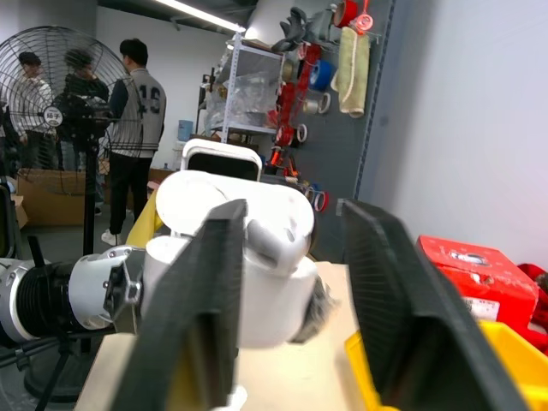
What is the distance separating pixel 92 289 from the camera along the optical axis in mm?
272

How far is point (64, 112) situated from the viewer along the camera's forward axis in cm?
110.0

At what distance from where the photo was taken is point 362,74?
1.078 meters

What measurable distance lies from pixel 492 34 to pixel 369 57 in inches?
13.26

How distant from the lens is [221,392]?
0.067 metres

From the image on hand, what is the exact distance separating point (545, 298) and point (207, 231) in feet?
2.557

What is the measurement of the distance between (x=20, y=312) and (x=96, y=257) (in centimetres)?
7.2

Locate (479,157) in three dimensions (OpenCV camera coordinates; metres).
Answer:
(0.559, -0.127, 0.893)

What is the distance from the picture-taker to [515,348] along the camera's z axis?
40.5 centimetres

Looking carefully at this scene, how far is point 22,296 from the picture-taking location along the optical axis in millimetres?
277

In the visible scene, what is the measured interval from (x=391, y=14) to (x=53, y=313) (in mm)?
1151

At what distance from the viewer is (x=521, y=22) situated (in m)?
0.820

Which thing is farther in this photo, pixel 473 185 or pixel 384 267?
pixel 473 185

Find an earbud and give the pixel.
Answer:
(273,240)

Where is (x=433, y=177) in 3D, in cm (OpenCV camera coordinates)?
(49.8, -8.2, 102.0)

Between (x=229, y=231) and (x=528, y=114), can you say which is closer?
(x=229, y=231)

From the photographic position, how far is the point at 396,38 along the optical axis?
105.4 centimetres

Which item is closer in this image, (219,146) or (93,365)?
(219,146)
